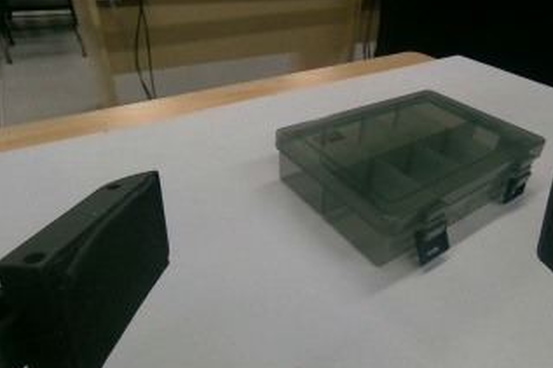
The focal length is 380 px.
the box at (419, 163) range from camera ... 31.7 centimeters
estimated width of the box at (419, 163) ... 20.5 centimeters
